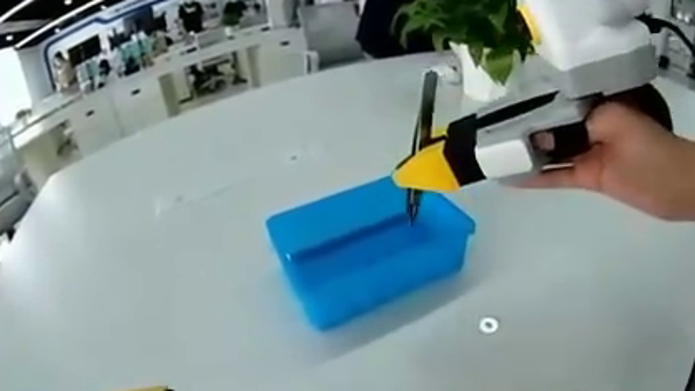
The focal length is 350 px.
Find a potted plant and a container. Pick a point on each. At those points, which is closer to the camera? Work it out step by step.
Potted plant: at (469, 14), depth ≈ 57.1 cm
Container: at (349, 250), depth ≈ 37.2 cm
Depths: 37.2 < 57.1
Closer to the camera: container
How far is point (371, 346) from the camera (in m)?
0.28
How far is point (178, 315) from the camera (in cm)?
31.7
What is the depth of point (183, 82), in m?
3.38
